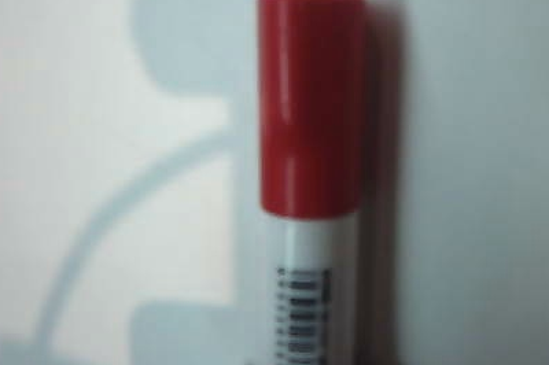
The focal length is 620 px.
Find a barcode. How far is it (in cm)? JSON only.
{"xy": [301, 290], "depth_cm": 8.4}
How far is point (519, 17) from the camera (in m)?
0.085
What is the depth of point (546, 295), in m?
0.092
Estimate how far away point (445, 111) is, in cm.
9.0
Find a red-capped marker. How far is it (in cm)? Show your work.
Position in the image: (313, 33)
Edges: (266, 234), (356, 234)
Apparent size = 356 - 266 = 90 px
Physical size ≈ 1.2 cm
Depth = focal length * physical size / apparent size = 620 * 1.2 / 90 = 8.3 cm
